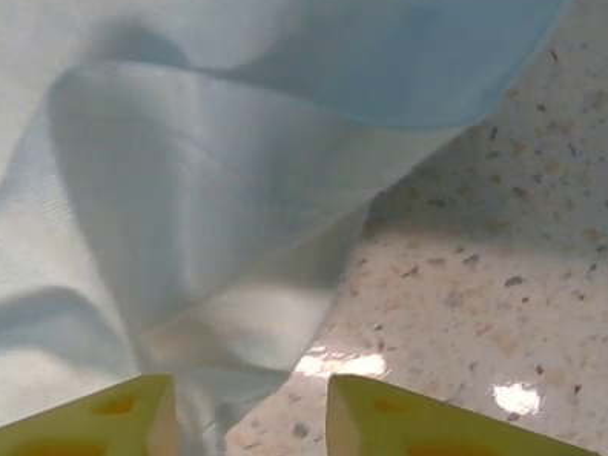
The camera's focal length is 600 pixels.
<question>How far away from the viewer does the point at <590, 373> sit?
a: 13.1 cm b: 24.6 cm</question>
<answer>a</answer>
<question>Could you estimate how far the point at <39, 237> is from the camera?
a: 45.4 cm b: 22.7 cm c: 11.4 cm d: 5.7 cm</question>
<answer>c</answer>
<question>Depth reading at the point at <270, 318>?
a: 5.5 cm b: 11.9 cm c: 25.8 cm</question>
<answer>b</answer>
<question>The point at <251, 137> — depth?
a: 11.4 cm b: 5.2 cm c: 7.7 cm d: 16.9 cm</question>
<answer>a</answer>
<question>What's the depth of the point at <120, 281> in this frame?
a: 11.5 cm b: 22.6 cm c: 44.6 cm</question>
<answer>a</answer>
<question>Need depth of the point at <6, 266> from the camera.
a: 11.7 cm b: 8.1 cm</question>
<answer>a</answer>
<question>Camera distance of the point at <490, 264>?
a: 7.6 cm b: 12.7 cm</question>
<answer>b</answer>
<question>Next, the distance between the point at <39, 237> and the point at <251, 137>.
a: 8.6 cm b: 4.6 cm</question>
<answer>b</answer>
